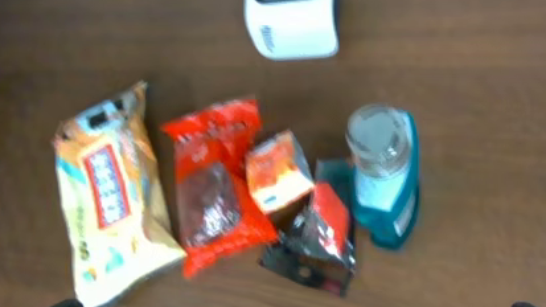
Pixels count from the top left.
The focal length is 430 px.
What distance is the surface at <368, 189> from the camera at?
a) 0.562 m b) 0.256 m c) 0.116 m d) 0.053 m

b

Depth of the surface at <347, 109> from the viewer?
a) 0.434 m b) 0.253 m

a

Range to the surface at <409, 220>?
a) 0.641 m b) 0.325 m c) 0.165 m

b

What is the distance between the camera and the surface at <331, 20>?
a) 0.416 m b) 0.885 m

a

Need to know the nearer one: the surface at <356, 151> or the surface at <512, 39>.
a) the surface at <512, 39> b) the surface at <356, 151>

b

